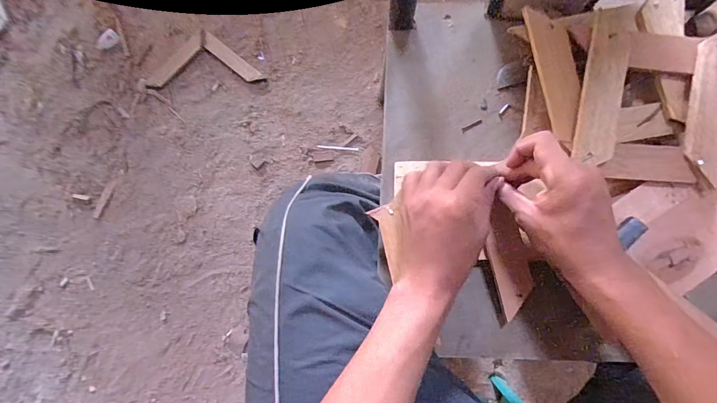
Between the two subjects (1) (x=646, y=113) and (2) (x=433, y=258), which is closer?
(2) (x=433, y=258)

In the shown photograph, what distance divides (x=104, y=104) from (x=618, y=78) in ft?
3.309

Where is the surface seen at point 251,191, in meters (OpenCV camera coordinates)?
(-0.253, -0.023, 0.877)

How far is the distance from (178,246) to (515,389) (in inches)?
33.10

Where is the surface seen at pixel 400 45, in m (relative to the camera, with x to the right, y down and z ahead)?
(0.052, -0.193, 0.457)

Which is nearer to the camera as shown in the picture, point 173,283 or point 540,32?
point 540,32

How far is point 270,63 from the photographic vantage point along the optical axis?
0.888 metres

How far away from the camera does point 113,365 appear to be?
2.914 ft

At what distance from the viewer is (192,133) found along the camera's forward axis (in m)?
0.887

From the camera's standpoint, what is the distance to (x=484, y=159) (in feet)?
1.440

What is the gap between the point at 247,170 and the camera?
879 mm

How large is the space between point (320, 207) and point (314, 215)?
11 mm

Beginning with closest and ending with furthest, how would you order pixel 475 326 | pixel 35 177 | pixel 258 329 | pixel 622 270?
pixel 622 270 < pixel 258 329 < pixel 475 326 < pixel 35 177

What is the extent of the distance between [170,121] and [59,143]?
250mm

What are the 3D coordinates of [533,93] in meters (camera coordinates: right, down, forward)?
(0.198, -0.122, 0.418)

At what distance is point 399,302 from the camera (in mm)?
329

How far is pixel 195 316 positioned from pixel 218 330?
0.063 m

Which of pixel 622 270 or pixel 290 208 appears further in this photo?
pixel 290 208

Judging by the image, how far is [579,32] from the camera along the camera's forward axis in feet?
1.258

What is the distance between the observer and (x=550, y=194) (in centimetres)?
31.6

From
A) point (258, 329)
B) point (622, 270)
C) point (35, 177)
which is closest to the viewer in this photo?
point (622, 270)

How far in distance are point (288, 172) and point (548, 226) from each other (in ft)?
2.131

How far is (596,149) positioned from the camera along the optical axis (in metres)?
0.368
